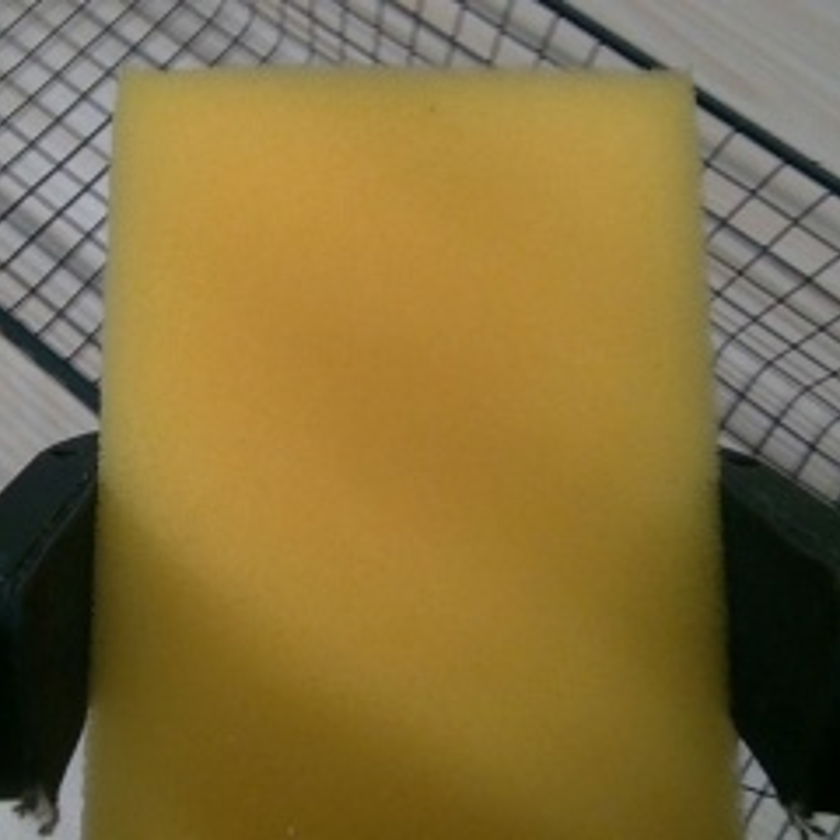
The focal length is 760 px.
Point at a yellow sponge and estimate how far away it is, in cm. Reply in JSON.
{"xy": [411, 645], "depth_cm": 7.7}
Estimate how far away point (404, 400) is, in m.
0.079
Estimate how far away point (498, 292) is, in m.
0.080
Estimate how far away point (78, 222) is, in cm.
25.0
